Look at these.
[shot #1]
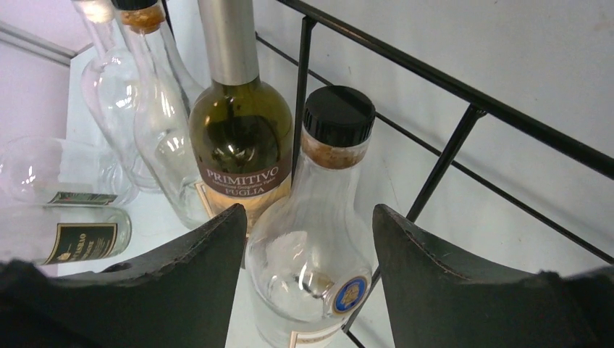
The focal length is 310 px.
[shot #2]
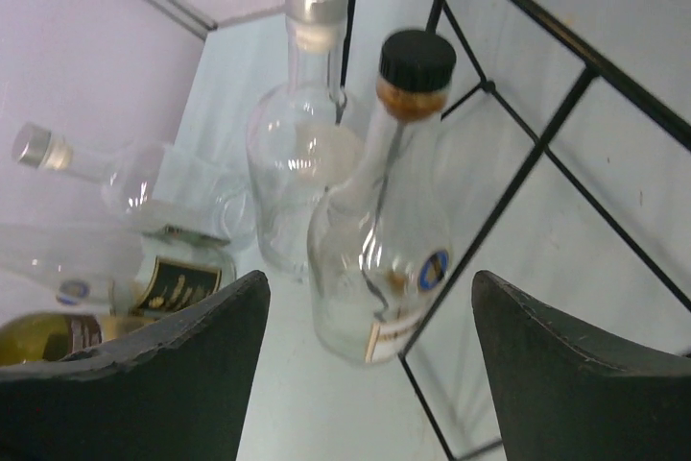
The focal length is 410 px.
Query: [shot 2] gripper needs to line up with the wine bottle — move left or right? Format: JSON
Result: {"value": "left"}
